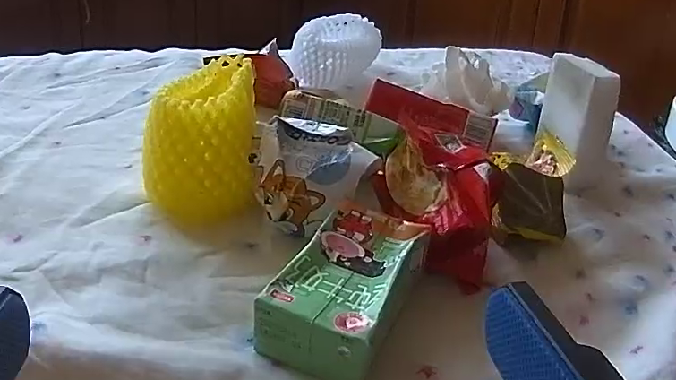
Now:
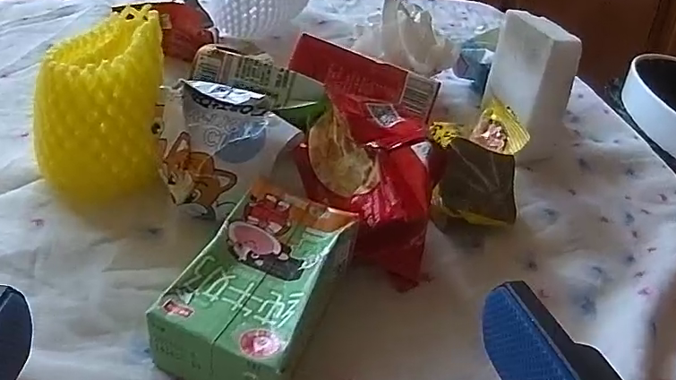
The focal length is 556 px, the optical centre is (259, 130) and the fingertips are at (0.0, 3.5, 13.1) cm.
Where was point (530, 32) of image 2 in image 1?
[575, 72]
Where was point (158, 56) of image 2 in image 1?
[252, 98]
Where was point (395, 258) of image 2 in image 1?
[460, 266]
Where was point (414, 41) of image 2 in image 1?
[474, 86]
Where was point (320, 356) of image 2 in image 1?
[399, 343]
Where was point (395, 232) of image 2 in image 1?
[461, 241]
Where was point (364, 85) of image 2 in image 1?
[432, 122]
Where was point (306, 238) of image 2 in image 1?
[386, 245]
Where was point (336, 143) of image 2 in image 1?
[409, 169]
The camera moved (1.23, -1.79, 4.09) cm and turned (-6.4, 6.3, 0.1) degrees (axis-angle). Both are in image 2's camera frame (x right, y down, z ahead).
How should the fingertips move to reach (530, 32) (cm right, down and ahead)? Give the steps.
Same point in image 1: (575, 72)
Lens distortion: too large to triangulate
Estimated depth: about 28.4 cm
Right of the camera: about 15.3 cm
Down from the camera: about -5.5 cm
Offset = (right, down, depth) - fingertips = (15.3, -5.5, 28.4) - (0.0, 3.5, 13.1) = (15.3, -9.0, 15.3) cm
Between the fingers? no
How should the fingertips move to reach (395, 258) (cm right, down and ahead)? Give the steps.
Same point in image 1: (460, 266)
Lens distortion: too large to triangulate
Estimated depth: about 23.1 cm
Right of the camera: about 5.9 cm
Down from the camera: about 5.5 cm
Offset = (right, down, depth) - fingertips = (5.9, 5.5, 23.1) - (0.0, 3.5, 13.1) = (5.9, 2.0, 10.0) cm
Between the fingers? no
